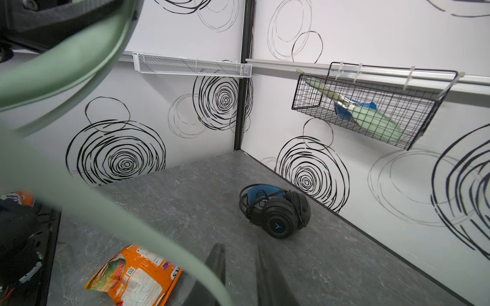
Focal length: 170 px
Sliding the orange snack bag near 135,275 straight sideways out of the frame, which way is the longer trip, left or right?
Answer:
right
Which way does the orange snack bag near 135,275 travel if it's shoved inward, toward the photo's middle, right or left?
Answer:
right
